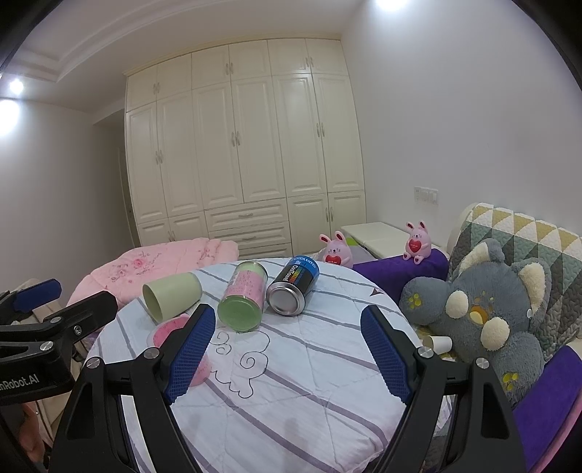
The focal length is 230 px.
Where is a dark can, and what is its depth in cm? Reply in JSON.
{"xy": [290, 288], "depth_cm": 33.1}
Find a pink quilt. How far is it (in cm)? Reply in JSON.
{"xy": [124, 276], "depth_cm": 94.3}
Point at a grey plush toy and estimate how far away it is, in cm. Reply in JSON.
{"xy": [457, 304], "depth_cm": 52.3}
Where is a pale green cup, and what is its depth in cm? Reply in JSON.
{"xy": [168, 296], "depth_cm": 34.3}
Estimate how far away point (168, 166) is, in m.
1.84
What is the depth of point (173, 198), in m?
1.94
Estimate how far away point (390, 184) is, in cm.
159.2
